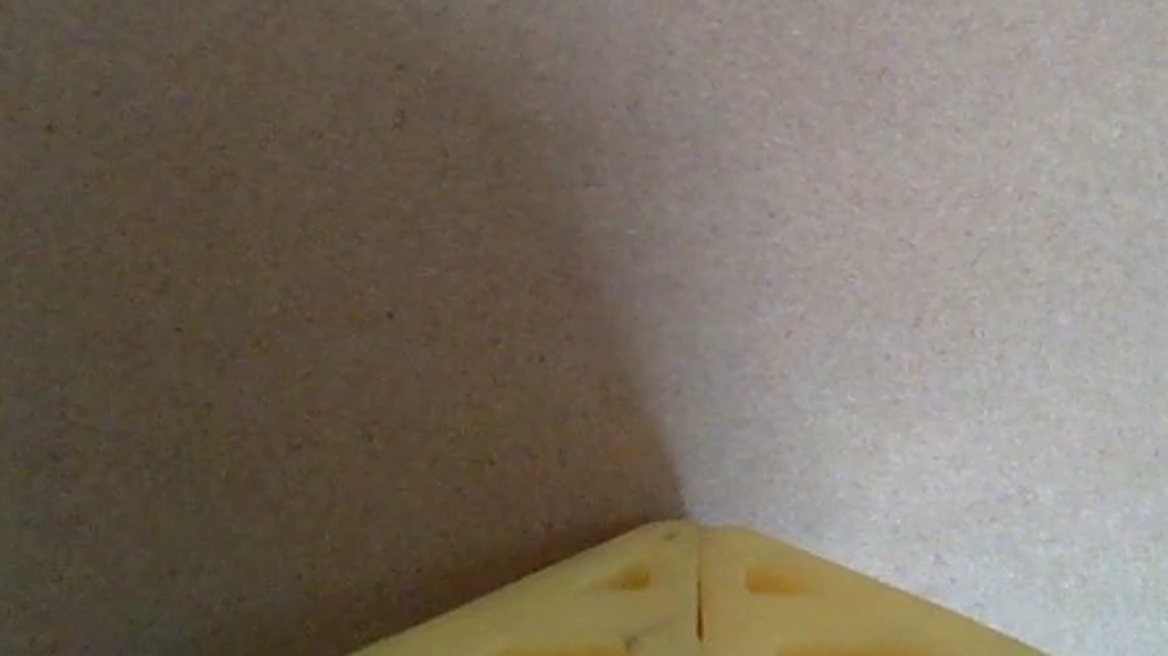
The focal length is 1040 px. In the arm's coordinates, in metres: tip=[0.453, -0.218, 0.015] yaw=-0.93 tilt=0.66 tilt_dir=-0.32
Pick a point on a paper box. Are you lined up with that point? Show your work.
Paper box: pixel (707, 40)
Spot straight below the gripper: (667, 561)
Error right in the image ~ 0.004 m
Error up in the image ~ 0.048 m
Image right, in the arm's axes = (cos(yaw), sin(yaw)) = (cos(-0.93), sin(-0.93)) = (0.598, -0.802)
Image up, in the arm's axes = (-sin(yaw), cos(yaw)) = (0.802, 0.598)
Move = error right * image right + error up * image up = 0.004 * (0.598, -0.802) + 0.048 * (0.802, 0.598) = (0.041, 0.025) m
Goal = tip + move = (0.453, -0.218) + (0.041, 0.025) = (0.494, -0.193) m
Distance to move = sqrt(0.041**2 + 0.025**2) = 0.048 m
Lined up (within 0.02 m)? 0.048 >= 0.02, so no
